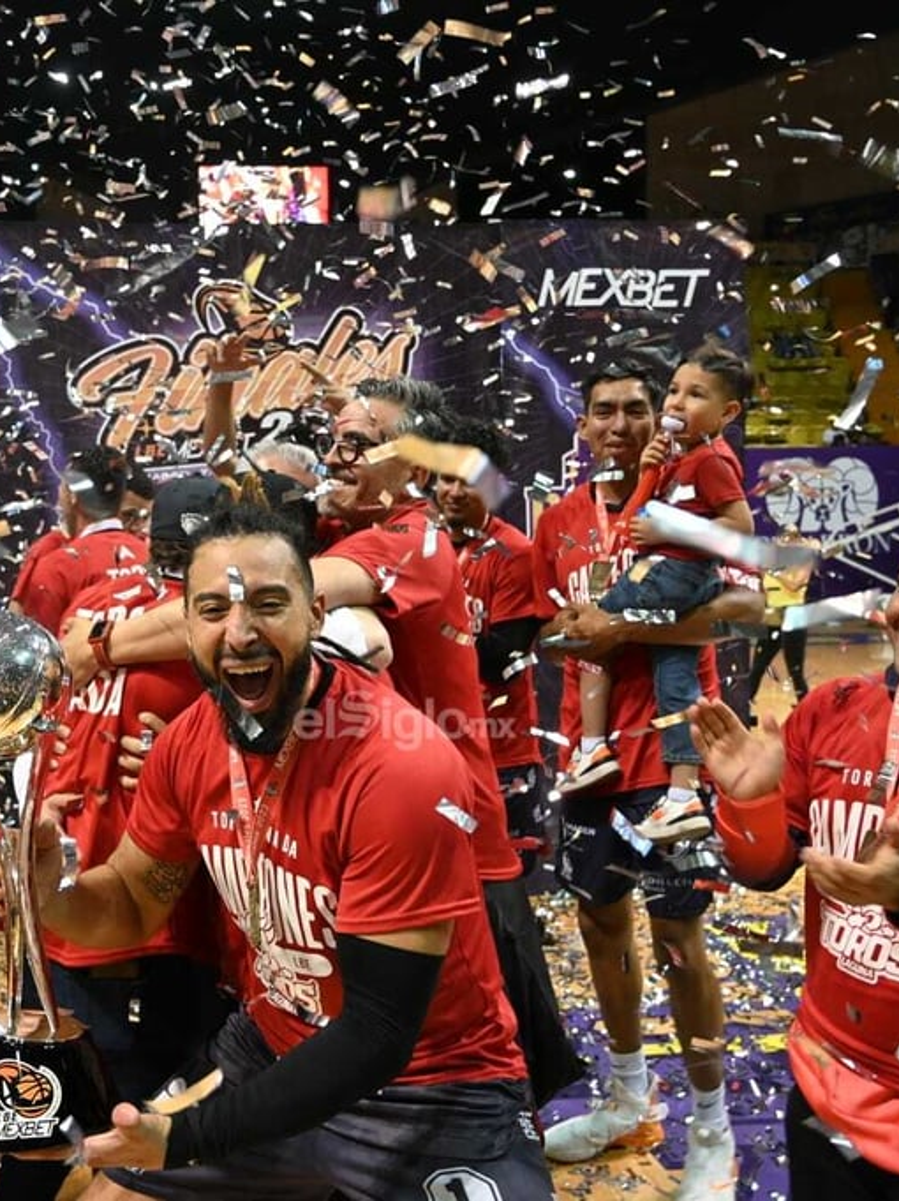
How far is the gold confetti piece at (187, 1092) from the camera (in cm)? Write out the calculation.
Endpoints: (145, 1108), (222, 1076)
Real size ≈ 15.2 cm
Size in the image = √((222 - 145)² + (1108 - 1076)²) = 83 px
Focal length ≈ 1390 px
Depth = focal length × real size / size in the image = 1390 × 15.2 / 83 = 254.6 cm
